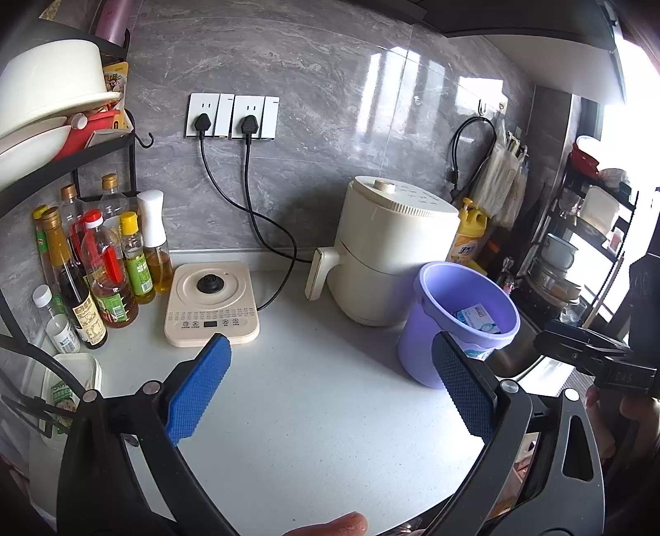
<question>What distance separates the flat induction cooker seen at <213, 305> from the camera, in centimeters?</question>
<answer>42 cm</answer>
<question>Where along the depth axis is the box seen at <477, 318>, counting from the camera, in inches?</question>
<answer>15 in</answer>
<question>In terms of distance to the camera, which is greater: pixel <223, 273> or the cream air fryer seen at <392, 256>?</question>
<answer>pixel <223, 273></answer>
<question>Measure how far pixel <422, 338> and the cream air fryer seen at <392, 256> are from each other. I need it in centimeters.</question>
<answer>14 cm</answer>
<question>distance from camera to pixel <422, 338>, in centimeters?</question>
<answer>36 cm</answer>
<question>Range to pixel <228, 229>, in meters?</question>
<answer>0.52 m</answer>
